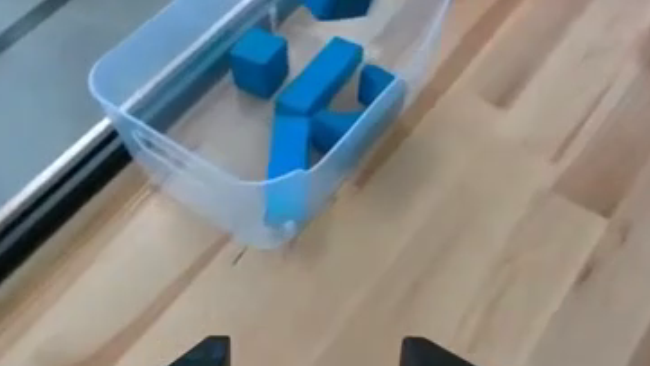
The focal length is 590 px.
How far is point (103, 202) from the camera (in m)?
0.381
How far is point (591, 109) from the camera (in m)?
0.395
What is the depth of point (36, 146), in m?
1.664
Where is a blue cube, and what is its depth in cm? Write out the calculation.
Location: (258, 54)
Edges: (245, 90), (272, 35)
Size in pixels = sqrt((272 - 245)^2 + (90 - 35)^2) = 61 px
True size: about 4.1 cm
Depth = focal length * true size / size in pixels = 590 * 4.1 / 61 = 39.7 cm
